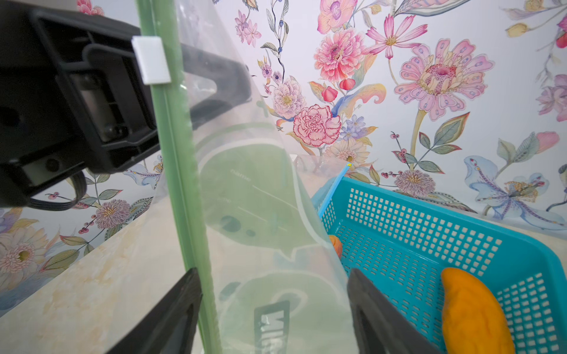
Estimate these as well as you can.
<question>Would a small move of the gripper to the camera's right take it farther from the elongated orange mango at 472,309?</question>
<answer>No</answer>
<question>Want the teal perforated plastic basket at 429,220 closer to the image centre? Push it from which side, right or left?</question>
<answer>Right</answer>
